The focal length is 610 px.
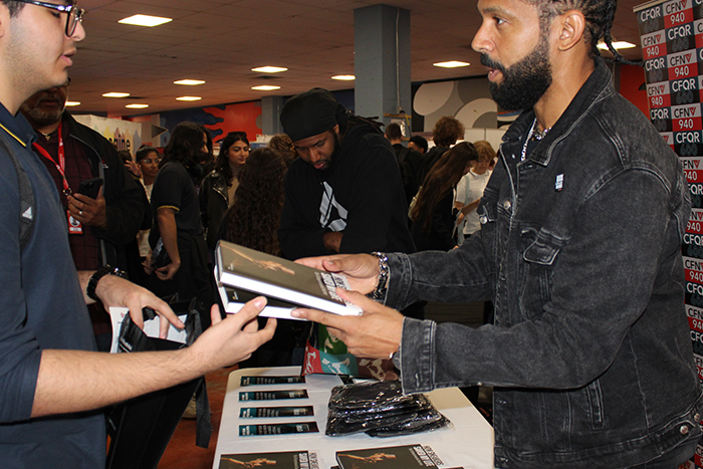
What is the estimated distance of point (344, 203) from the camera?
276 cm

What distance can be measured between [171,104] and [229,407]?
1911cm

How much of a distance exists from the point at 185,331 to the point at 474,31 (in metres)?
8.88

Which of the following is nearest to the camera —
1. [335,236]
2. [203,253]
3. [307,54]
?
[335,236]

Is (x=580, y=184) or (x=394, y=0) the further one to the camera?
(x=394, y=0)

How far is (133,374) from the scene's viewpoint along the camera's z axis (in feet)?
3.45

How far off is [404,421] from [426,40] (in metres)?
9.31

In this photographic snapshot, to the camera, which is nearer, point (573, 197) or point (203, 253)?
point (573, 197)

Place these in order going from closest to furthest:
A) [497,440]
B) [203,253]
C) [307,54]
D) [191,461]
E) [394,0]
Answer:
[497,440] < [191,461] < [203,253] < [394,0] < [307,54]

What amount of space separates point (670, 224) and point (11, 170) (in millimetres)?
1199

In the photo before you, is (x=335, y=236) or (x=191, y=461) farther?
(x=191, y=461)

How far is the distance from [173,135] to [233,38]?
20.4ft

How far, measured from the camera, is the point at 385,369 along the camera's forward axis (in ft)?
7.36

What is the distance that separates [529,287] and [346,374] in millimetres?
1146

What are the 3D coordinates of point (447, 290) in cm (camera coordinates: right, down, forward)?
(25, 15, 161)

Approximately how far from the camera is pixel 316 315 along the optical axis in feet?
3.76

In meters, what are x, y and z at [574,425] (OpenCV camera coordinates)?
(0.46, 0.40, 1.26)

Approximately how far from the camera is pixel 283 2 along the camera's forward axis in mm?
7863

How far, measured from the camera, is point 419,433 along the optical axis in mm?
1774

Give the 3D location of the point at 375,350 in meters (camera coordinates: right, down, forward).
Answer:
(0.05, 0.24, 1.23)

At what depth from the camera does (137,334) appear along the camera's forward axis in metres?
1.40

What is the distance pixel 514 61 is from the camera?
1331 millimetres

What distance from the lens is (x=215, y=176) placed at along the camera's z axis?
15.8ft
